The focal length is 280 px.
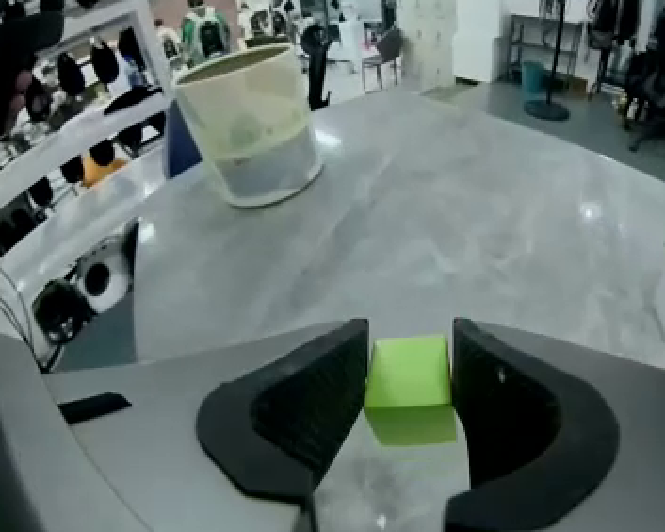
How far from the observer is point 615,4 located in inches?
38.18

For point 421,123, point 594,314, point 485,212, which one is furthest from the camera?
point 421,123

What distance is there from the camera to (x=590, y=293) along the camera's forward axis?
21.5 centimetres

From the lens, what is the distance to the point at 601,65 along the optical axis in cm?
149.5

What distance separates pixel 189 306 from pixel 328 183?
0.248m

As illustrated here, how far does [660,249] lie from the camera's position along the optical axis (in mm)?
199

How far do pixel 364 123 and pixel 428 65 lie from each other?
326.3 centimetres

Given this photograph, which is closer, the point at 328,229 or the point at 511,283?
the point at 511,283

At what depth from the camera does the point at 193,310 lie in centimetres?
33.7

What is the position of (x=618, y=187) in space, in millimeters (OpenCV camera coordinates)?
(402, -87, 266)

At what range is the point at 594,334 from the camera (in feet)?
0.640

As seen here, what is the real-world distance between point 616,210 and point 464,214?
0.213 m

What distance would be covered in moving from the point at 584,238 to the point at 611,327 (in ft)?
0.374

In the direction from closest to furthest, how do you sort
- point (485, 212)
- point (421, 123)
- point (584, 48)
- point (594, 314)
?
point (594, 314) → point (485, 212) → point (421, 123) → point (584, 48)

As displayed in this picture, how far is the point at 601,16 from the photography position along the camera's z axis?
110.5cm

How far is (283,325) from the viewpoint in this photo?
297mm

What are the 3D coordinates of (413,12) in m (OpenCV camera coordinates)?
(0.802, -2.944, 2.391)

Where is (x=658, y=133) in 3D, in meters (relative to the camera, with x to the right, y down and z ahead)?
(2.563, -0.893, 1.148)

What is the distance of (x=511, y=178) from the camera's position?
0.336m

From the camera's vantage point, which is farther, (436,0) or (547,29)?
(436,0)

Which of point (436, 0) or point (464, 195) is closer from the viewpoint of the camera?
point (464, 195)

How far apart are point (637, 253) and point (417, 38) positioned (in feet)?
12.089

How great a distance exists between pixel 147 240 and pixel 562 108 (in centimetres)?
279.7
